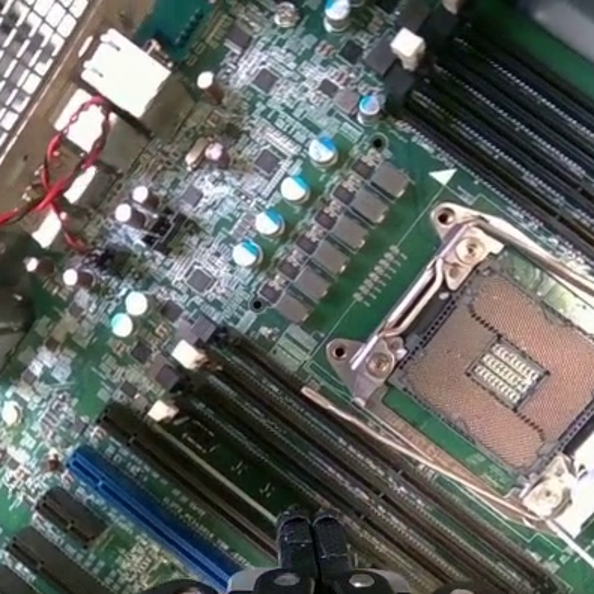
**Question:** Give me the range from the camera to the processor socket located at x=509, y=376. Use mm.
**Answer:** 194 mm

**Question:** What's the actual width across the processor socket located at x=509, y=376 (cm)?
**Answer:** 5.9 cm

